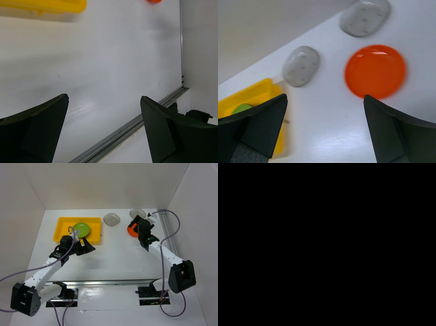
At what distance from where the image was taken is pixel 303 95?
427mm

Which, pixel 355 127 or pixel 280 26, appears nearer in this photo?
pixel 355 127

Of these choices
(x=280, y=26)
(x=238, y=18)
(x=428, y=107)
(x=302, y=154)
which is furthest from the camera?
(x=280, y=26)

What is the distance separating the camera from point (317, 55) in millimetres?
444

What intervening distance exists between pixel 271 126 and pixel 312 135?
284mm

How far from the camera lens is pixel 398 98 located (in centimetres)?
30.7

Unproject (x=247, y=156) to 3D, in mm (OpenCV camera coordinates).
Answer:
(-50, 47, 81)

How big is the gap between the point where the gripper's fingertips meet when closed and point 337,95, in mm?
230

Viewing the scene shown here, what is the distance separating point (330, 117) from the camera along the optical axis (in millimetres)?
364

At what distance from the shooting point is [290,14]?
438 mm

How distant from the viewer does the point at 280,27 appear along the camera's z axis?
0.47m

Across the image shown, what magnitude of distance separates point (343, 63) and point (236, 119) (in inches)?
13.63

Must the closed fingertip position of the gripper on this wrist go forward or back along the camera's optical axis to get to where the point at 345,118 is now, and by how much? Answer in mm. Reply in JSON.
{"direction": "forward", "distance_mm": 195}

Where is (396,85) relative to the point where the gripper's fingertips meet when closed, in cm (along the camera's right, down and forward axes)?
(16.0, -0.7, 15.9)

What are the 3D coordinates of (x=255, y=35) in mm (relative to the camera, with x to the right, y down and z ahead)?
(-268, -164, 475)

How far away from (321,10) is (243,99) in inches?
17.95

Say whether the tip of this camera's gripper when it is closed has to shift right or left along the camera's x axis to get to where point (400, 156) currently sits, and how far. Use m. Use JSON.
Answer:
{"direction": "right", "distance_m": 0.045}

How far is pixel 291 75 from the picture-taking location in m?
0.47

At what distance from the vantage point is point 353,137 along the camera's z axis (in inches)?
12.69

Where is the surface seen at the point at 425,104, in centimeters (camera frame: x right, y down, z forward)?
(20.2, 5.2, 28.1)

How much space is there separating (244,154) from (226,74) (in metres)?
0.71

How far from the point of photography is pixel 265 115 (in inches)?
3.96

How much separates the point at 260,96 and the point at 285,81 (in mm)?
127

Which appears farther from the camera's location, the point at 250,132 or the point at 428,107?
the point at 428,107

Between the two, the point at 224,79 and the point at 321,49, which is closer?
the point at 321,49

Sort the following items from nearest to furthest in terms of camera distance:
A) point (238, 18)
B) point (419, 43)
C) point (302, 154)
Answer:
1. point (419, 43)
2. point (302, 154)
3. point (238, 18)

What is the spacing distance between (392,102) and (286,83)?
1.141 ft
